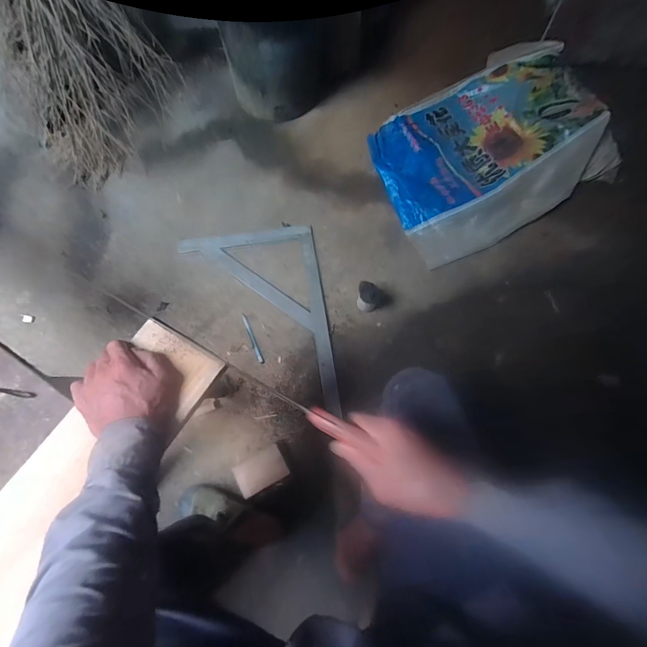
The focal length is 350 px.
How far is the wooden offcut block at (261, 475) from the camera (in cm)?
85.6
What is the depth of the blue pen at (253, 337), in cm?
95.9
